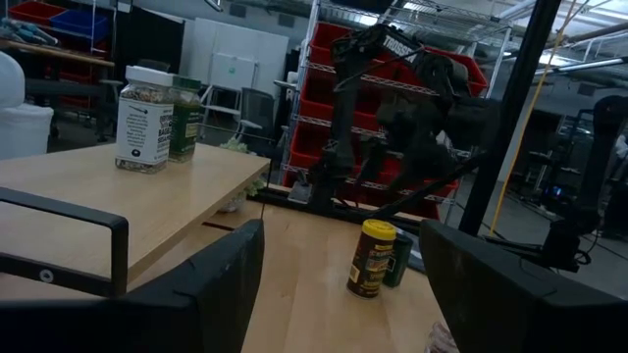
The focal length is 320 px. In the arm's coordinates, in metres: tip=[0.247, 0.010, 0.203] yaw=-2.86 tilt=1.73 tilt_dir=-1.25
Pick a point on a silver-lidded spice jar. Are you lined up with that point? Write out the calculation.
Silver-lidded spice jar: pixel (144, 106)
Going straight down, the gripper lands: below the image
Error right in the image ≈ -0.192 m
Error up in the image ≈ 0.219 m
Image right, in the arm's axes = (cos(yaw), sin(yaw)) = (cos(-2.86), sin(-2.86)) = (-0.961, -0.278)
Image up, in the arm's axes = (-sin(yaw), cos(yaw)) = (0.278, -0.961)
Move = error right × image right + error up × image up = -0.192 × (-0.961, -0.278) + 0.219 × (0.278, -0.961) = (0.245, -0.157) m
Goal = tip + move = (0.247, 0.010) + (0.245, -0.157) = (0.492, -0.147) m
Distance to move = √(0.245² + (-0.157)²) = 0.291 m
Lined up (within 0.02 m)? 0.291 ≥ 0.02, so no
